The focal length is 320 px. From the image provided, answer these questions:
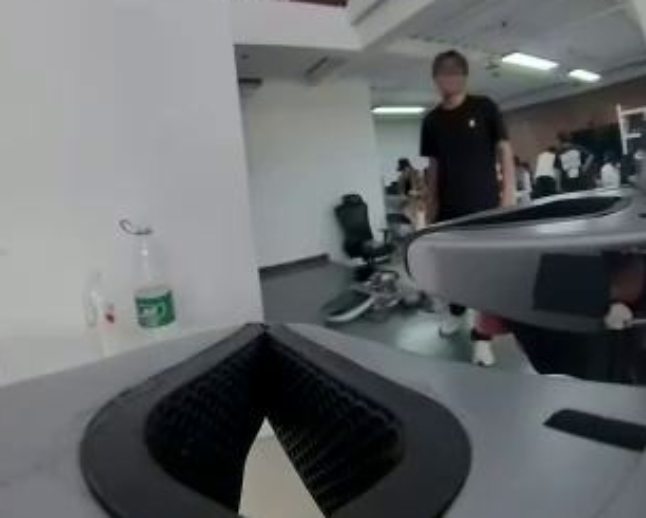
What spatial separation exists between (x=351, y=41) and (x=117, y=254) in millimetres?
2841

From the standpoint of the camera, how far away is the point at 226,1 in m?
0.79

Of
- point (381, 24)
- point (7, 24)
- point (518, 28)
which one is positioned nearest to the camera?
point (7, 24)

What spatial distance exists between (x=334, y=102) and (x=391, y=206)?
6.121 feet

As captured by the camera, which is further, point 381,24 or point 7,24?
point 381,24

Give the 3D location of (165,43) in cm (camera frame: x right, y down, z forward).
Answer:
(-45.9, -63.1, 72.8)

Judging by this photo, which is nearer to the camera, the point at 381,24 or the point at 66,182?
the point at 66,182

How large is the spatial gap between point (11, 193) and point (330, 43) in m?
2.76

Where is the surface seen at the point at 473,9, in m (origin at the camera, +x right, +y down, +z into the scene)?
(1.587, -2.239, 2.409)

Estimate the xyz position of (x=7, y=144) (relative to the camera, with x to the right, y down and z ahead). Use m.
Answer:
(-0.857, -0.260, 0.575)

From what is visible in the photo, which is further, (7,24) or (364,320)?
(364,320)

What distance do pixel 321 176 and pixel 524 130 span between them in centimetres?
472.1

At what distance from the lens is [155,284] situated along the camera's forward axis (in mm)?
654

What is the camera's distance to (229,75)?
33.45 inches

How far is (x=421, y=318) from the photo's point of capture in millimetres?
2441

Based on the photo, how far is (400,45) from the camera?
2849 millimetres

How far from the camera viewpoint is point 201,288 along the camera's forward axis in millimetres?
937

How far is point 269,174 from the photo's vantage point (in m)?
3.64

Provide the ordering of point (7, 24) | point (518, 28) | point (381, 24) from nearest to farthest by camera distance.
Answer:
point (7, 24), point (381, 24), point (518, 28)

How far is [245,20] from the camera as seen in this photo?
6.788 feet

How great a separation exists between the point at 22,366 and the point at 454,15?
3667 millimetres

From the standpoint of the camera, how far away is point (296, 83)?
3.59 metres

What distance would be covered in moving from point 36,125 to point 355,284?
2856 mm
